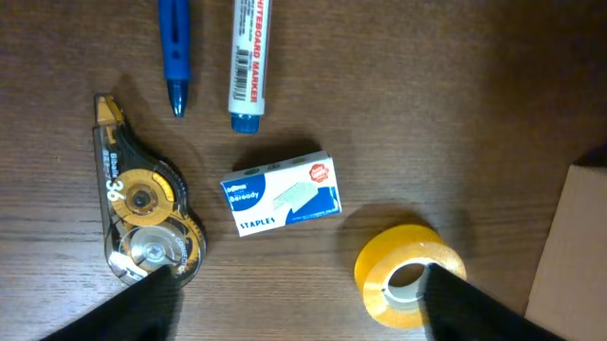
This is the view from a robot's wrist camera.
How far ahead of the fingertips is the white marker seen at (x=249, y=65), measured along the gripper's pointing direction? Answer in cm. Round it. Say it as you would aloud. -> Six centimetres.
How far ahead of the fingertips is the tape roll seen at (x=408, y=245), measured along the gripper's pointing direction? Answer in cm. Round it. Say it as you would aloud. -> Five centimetres.
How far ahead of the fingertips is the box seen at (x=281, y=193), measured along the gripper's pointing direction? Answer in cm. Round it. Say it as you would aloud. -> Five centimetres.
